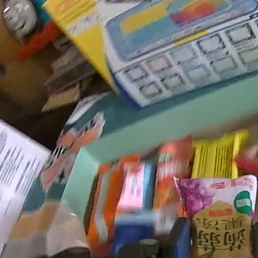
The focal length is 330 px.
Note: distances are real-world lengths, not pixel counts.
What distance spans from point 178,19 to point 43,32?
36.7 cm

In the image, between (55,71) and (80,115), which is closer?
(80,115)

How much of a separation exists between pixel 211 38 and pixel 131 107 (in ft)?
0.671

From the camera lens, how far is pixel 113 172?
16.28 inches

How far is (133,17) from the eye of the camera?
0.408m

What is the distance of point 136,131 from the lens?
15.64 inches

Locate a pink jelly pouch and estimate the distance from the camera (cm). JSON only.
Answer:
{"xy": [223, 241], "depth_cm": 13.0}

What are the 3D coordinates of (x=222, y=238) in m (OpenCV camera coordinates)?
(0.038, 0.047, 0.130)

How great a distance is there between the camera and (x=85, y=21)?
42.9 centimetres

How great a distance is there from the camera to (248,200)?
0.135m

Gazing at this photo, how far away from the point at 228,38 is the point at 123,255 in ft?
1.191

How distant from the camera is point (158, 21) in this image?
0.401m

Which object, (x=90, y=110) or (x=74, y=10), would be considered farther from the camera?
(x=90, y=110)

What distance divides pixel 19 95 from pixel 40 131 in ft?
0.483

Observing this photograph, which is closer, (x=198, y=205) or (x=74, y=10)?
(x=198, y=205)

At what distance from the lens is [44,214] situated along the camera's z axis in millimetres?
489

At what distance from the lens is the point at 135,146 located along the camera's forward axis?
1.356 feet

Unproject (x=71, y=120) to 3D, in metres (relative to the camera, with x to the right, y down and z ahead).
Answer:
(-0.120, -0.017, 0.673)
